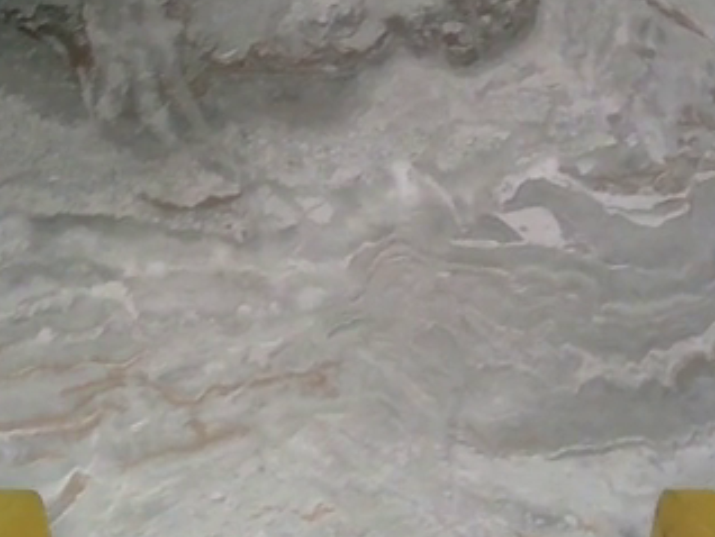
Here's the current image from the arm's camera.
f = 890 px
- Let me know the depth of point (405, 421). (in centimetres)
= 35.4
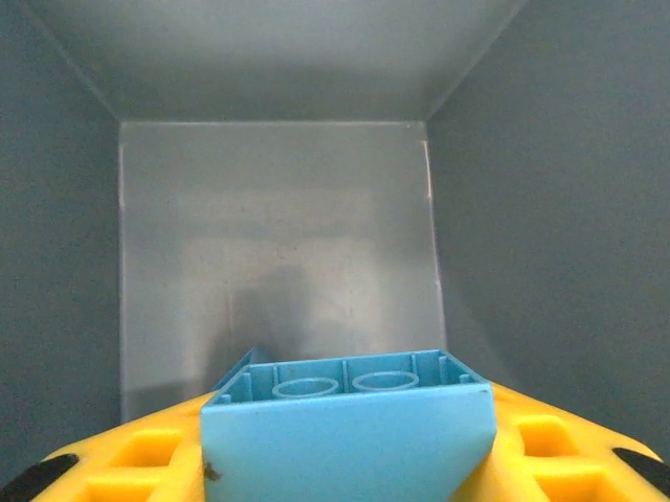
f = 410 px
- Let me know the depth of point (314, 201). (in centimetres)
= 17.1
